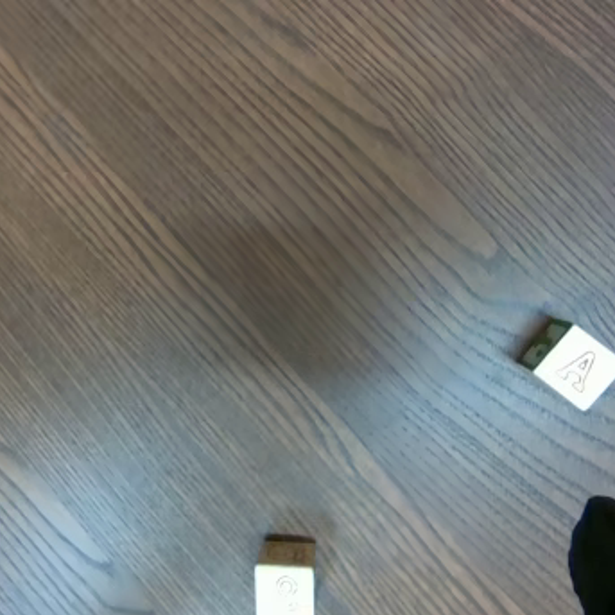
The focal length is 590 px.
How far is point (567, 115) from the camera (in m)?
0.293
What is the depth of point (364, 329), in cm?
31.6
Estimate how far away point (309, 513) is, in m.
0.329
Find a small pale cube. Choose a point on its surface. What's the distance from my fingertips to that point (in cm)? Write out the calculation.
Where the fingertips would meet: pixel (253, 531), depth ≈ 9.5 cm
Small pale cube: pixel (284, 571), depth ≈ 30.3 cm
Forward = object depth - fingertip depth = 30.3 - 9.5 = 20.8 cm
Right of the fingertips ≈ 1.4 cm
Down from the fingertips ≈ 9.4 cm
Straight-line distance = √(forward² + right² + down²) = √(20.8² + 1.4² + 9.4²) = 22.9 cm
